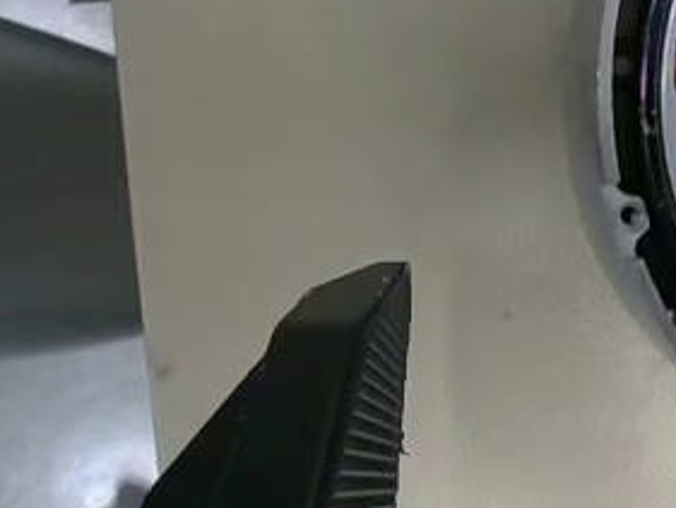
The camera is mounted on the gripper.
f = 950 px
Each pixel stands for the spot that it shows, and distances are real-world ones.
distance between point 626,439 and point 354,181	5.2 centimeters.
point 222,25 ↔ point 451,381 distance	5.8 centimeters.
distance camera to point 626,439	13.1 centimeters.
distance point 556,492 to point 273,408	7.3 centimeters.
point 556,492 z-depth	13.3 centimeters.
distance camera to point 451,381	13.3 centimeters.
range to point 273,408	7.3 centimeters.
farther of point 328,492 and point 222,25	Point 222,25.
